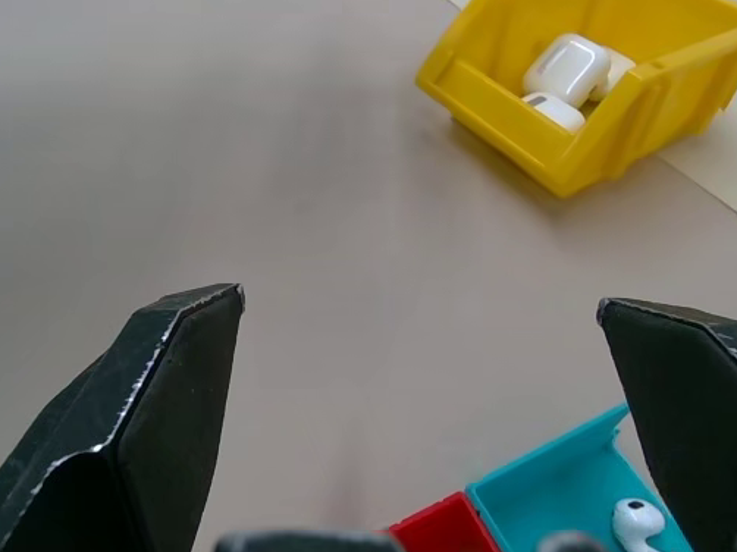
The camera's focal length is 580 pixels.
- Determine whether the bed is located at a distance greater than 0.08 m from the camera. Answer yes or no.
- I can't answer that: there isn't a bed in the photo.
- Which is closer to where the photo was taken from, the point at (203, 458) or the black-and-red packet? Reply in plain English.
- The camera can't see the black-and-red packet from here.
